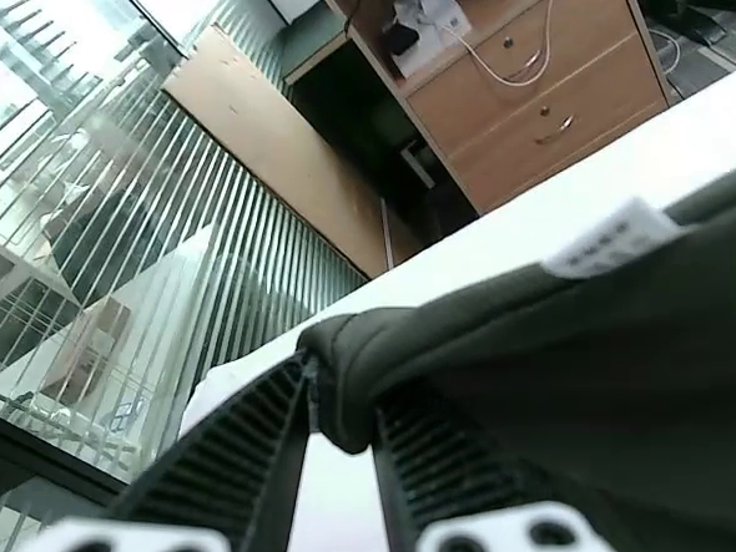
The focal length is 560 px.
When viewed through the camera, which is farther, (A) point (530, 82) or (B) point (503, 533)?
(A) point (530, 82)

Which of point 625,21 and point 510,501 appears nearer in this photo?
point 510,501

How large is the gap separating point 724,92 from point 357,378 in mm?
549

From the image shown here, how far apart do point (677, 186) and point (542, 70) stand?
3.966ft

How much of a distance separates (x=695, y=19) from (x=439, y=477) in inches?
86.69

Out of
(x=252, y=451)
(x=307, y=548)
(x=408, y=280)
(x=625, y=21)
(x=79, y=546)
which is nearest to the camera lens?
(x=79, y=546)

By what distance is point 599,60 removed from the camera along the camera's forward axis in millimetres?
1544

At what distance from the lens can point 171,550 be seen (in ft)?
0.231

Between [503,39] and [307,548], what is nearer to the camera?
[307,548]

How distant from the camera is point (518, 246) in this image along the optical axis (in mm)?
549

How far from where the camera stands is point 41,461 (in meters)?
0.689

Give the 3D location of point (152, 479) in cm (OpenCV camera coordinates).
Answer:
(-3.3, 3.1, 8.6)

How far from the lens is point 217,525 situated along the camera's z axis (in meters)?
0.081

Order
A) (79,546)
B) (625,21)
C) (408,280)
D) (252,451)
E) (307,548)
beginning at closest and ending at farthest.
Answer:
(79,546) → (252,451) → (307,548) → (408,280) → (625,21)

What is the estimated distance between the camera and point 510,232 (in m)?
0.568

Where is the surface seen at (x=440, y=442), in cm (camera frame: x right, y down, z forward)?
(1.2, 2.8, 9.6)

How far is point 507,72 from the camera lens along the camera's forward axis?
1569mm

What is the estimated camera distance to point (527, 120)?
5.363ft

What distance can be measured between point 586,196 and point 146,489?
522mm

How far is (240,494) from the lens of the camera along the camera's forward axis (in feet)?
0.285

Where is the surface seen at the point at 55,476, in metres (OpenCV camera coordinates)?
(-0.385, 0.248, 0.701)
